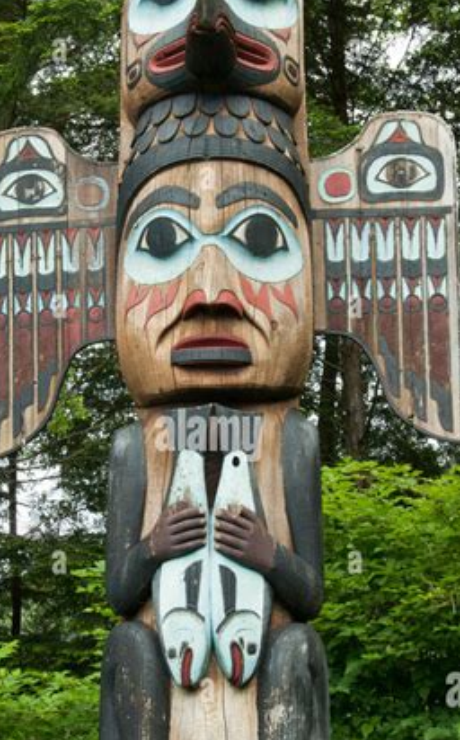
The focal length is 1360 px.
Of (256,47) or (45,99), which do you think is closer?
(256,47)

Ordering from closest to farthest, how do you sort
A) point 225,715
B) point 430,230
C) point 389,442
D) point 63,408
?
point 225,715, point 430,230, point 63,408, point 389,442

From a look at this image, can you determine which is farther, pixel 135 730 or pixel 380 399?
pixel 380 399

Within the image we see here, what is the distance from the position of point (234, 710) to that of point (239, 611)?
0.31m

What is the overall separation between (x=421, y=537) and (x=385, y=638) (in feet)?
1.65

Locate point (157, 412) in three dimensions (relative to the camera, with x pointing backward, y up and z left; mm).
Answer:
(-4700, -147, 252)

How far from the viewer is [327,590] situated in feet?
20.8

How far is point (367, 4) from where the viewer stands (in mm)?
14021

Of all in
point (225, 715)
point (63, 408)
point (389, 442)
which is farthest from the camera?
point (389, 442)

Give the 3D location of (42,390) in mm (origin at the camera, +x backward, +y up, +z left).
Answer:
(-5141, -79, 712)

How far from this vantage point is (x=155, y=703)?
4.24m

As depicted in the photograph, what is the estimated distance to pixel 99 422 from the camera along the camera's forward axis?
12.5m

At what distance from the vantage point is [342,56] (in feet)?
44.8

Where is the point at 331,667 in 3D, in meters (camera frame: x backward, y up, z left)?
(-6.25, -1.39, -0.48)

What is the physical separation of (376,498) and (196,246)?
2281 mm

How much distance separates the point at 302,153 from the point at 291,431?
1132mm

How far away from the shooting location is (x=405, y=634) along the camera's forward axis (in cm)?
611

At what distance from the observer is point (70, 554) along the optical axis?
1287cm

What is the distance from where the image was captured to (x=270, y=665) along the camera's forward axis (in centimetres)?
428

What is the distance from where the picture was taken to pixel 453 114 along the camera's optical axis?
534 inches

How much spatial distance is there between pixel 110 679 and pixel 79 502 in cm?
990

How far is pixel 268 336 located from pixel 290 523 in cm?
64

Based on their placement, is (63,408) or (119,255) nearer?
(119,255)
